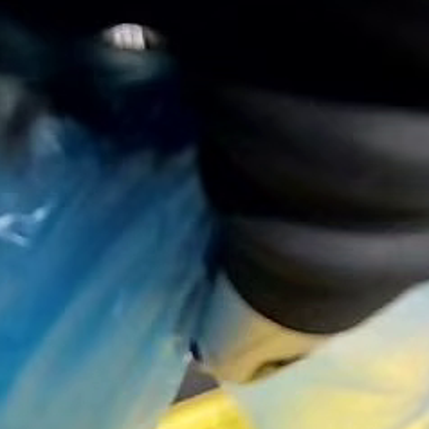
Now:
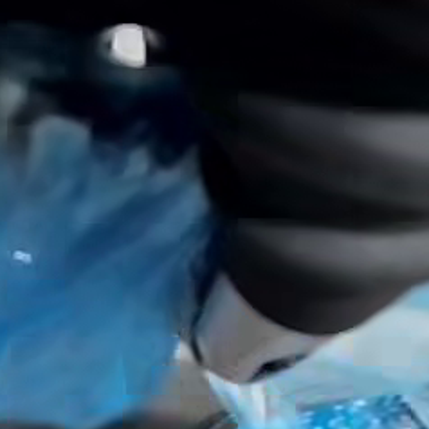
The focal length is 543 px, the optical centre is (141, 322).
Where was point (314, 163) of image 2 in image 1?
on the gripper
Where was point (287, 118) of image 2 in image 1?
on the gripper
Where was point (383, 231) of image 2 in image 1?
on the gripper
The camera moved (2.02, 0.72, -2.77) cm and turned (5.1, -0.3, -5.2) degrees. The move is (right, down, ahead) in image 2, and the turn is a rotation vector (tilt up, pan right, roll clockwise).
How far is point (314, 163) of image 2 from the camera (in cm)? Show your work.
Same point in image 1: it moves with the camera, so can't triangulate
Estimated depth ~ 5.9 cm
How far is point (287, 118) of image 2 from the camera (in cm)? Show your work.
Same point in image 1: it moves with the camera, so can't triangulate
Estimated depth ~ 5.7 cm
